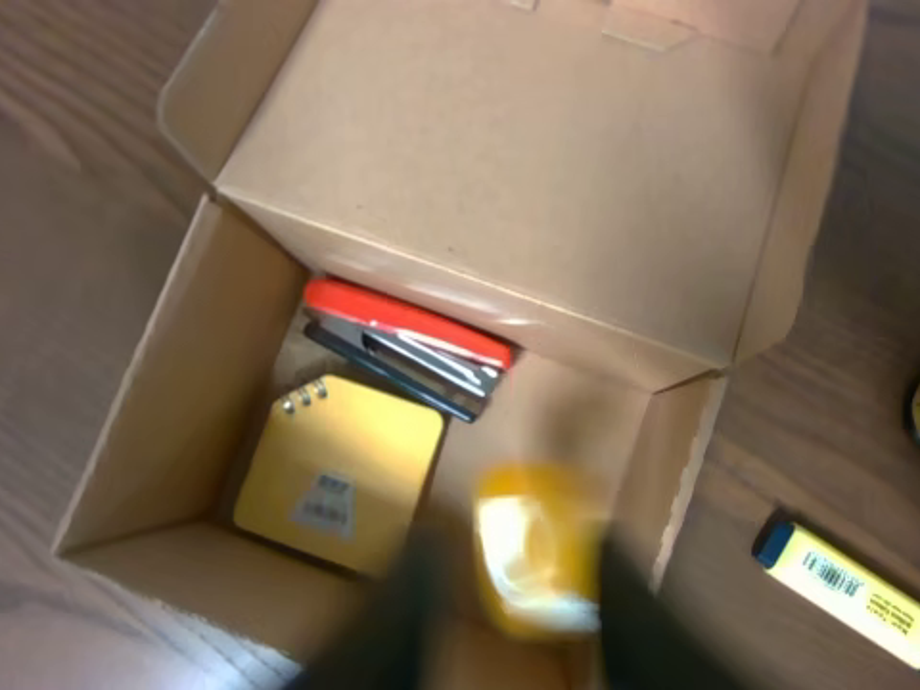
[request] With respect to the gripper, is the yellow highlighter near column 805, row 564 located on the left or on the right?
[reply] For the yellow highlighter near column 805, row 564, it's right.
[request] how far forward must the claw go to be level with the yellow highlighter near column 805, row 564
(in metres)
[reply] About 0.138 m, forward only.
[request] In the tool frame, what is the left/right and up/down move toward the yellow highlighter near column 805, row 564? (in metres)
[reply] It's 0.133 m to the right and 0.133 m down.
